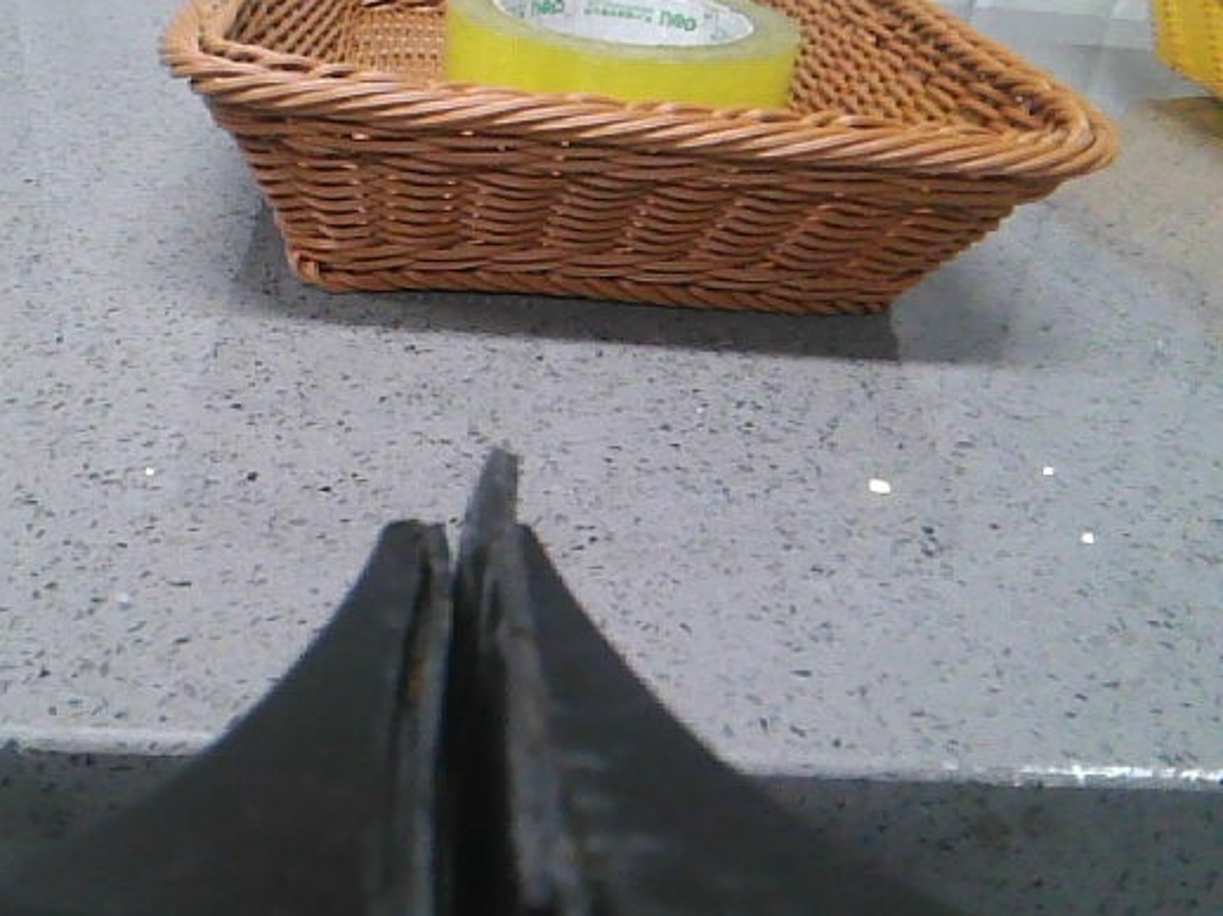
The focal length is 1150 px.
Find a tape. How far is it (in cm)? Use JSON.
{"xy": [570, 53], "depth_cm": 31.6}
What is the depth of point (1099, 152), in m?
0.28
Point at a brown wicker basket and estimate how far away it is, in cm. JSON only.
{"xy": [407, 180], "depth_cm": 28.0}
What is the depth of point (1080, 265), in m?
0.38
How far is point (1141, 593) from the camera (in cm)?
23.4
